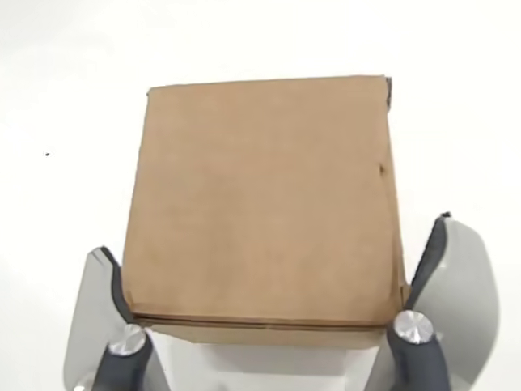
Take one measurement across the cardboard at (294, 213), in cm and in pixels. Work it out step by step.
Physical span ≈ 7.8 cm
Opposite edges: (129, 222), (396, 209)
Span in the image = √((396 − 129)² + (222 − 209)²) = 267 px
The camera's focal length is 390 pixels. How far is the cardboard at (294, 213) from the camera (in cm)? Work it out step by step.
Depth = focal length × physical span / span in the image = 390 × 7.8 / 267 = 11.4 cm
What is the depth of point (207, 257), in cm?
10.8
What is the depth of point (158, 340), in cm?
19.0
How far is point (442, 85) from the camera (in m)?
0.22
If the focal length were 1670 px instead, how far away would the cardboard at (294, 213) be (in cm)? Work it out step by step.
Depth = focal length × physical span / span in the image = 1670 × 7.8 / 267 = 48.8 cm
